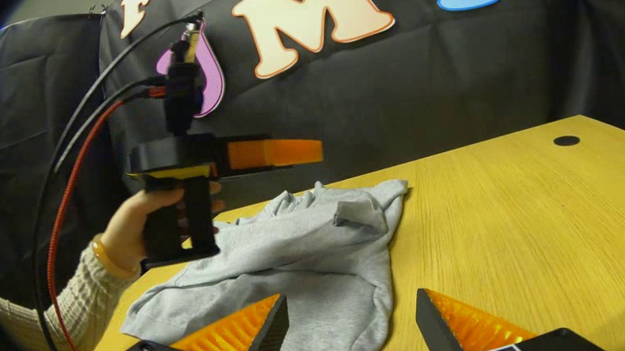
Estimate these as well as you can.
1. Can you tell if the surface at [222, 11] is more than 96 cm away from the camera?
No.
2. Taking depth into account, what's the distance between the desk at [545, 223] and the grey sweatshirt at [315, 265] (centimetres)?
roughly 28.1 cm
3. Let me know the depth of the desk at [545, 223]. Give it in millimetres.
About 194 mm from the camera.
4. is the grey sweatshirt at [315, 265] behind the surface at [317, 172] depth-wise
No.
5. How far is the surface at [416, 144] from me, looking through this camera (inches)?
Close to 23.8 in.
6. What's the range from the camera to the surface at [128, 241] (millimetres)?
The camera is 183 mm from the surface at [128, 241].
